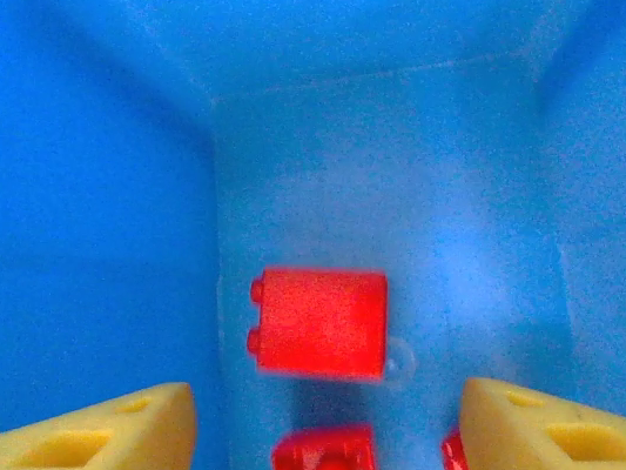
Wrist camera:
- the spot at pixel (531, 268) camera range: 15.8 centimeters
- camera-nearest of the spot at pixel (135, 254) and the spot at pixel (338, 46): the spot at pixel (135, 254)
- estimated depth of the spot at pixel (452, 112): 17.0 centimeters
